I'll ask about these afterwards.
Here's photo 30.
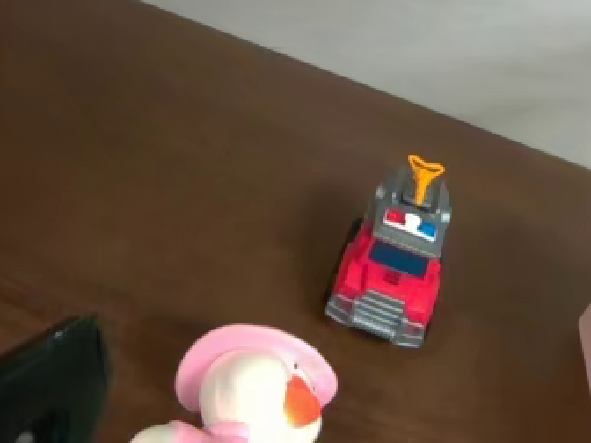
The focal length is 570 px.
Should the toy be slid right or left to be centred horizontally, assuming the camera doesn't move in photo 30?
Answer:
left
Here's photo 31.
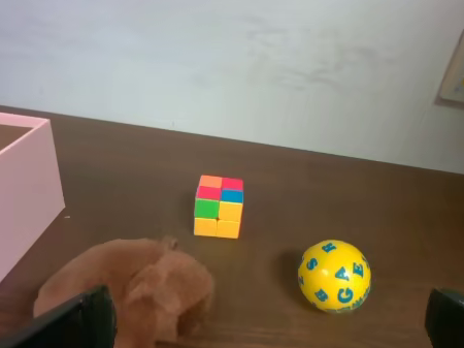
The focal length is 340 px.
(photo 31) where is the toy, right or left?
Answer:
left
